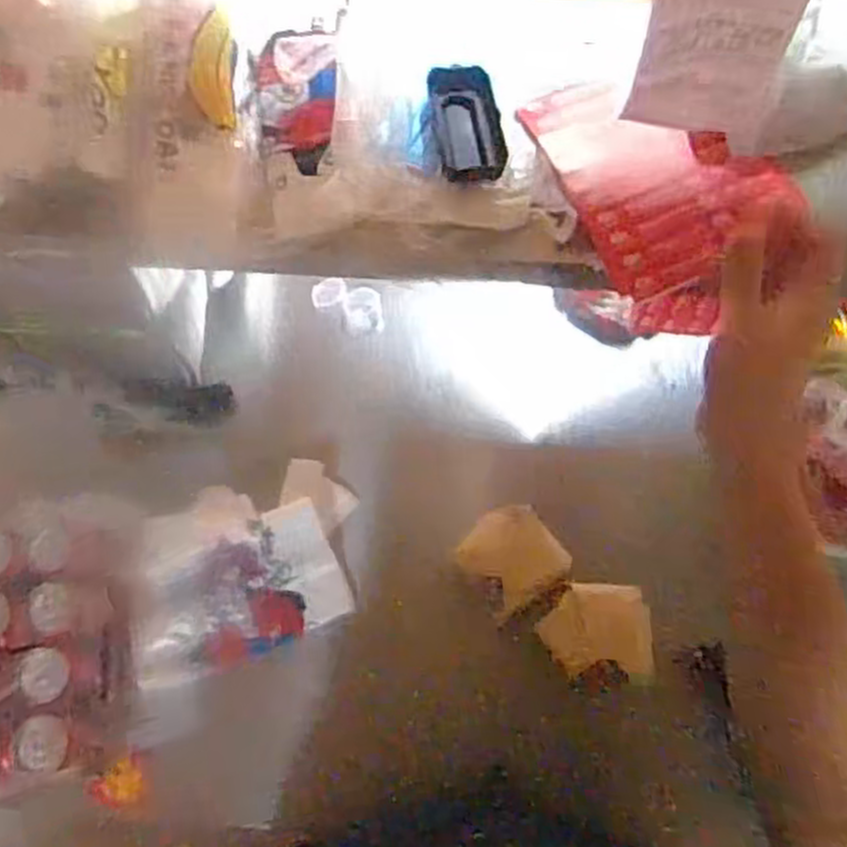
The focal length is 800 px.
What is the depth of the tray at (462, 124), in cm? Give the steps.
Opposite edges: (460, 65), (472, 183)
Real size ≈ 9.4 cm
Size in the image = sqrt((472 - 460)^2 + (183 - 65)^2) = 119 px
Distance = focal length * real size / size in the image = 800 * 9.4 / 119 = 63.2 cm
